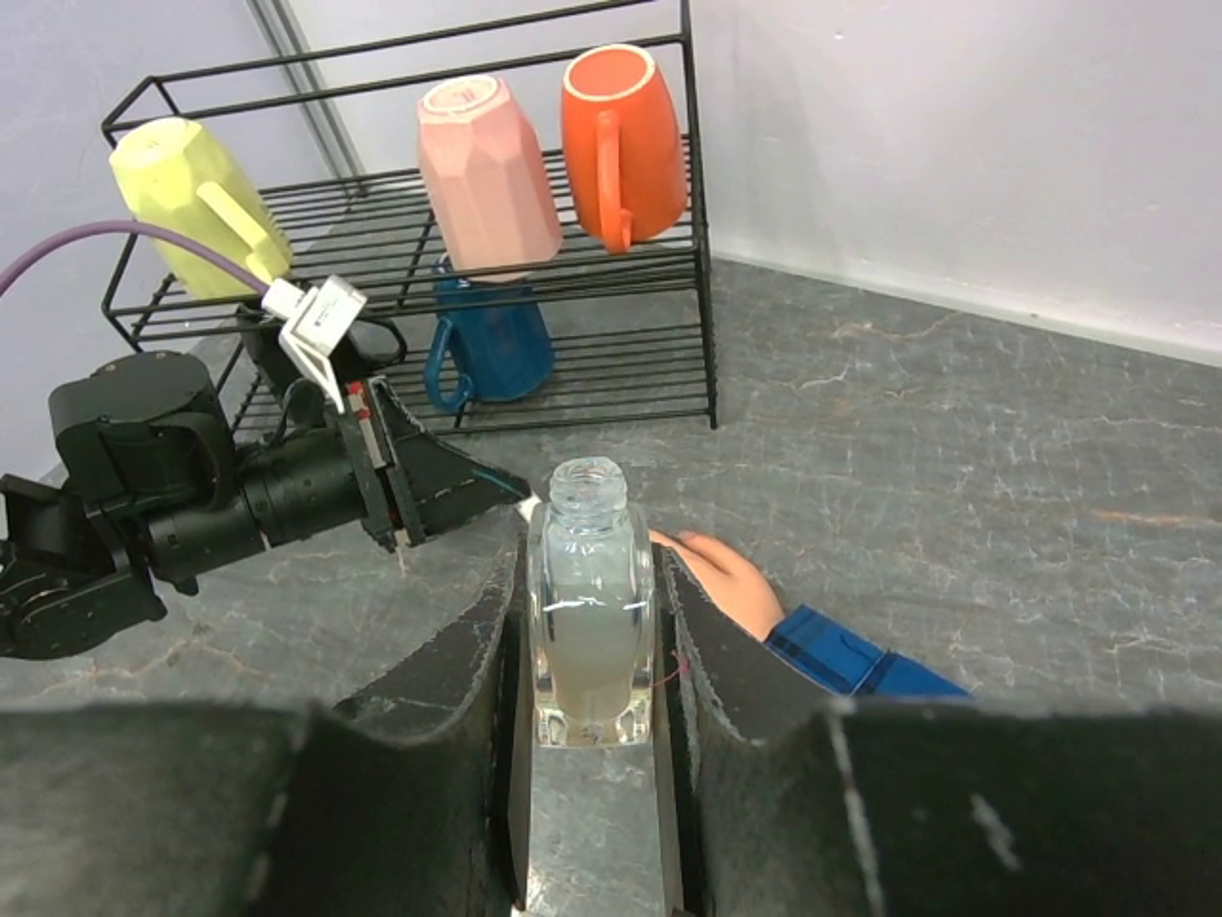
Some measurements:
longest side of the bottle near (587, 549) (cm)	4.8
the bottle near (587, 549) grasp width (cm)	1.9
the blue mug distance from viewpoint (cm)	58.7
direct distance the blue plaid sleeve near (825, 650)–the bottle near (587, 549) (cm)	33.0
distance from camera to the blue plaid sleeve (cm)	41.0
